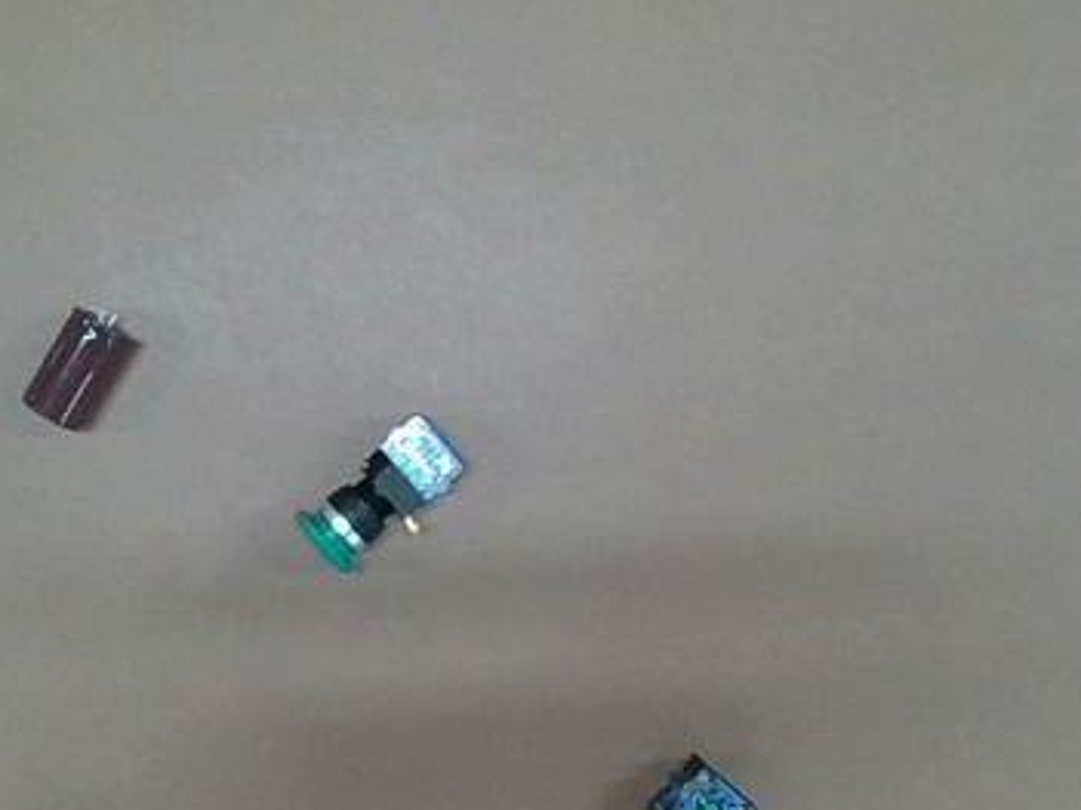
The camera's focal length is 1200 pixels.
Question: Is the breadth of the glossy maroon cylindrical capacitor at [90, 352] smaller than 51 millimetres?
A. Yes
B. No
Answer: A

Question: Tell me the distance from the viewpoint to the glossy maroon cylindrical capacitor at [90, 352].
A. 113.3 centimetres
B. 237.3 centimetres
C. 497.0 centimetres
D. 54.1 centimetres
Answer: D

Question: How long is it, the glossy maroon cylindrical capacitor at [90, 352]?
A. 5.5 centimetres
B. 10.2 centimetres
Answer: A

